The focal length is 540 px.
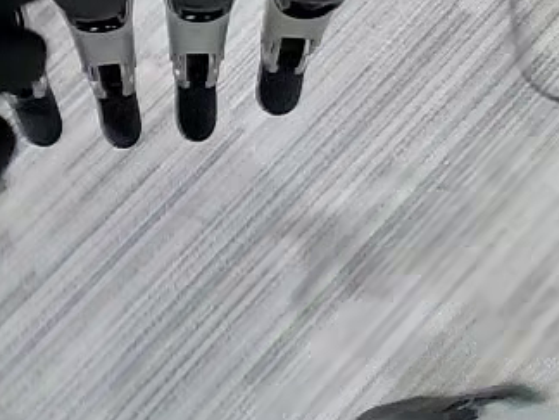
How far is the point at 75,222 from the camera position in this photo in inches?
23.14

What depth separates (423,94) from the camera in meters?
0.65

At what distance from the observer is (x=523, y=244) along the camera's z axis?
626 millimetres

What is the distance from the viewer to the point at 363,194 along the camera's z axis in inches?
24.51

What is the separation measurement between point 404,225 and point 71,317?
1.216ft

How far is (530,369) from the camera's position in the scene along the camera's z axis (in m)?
0.60

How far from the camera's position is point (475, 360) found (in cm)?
59.6

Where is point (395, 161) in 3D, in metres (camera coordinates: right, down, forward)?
(0.124, -0.054, 0.633)

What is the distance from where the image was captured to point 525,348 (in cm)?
60.2

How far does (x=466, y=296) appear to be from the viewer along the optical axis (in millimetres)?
609

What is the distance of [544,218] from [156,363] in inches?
16.97

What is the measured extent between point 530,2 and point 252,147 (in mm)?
361

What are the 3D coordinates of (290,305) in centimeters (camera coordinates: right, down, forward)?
(1.0, 9.9, 58.9)

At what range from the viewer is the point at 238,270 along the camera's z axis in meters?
0.59

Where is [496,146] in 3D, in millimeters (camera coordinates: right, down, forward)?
(228, -70, 646)

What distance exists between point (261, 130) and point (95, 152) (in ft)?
0.64

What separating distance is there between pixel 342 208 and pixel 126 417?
1.037ft

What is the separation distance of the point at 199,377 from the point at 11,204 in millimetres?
287
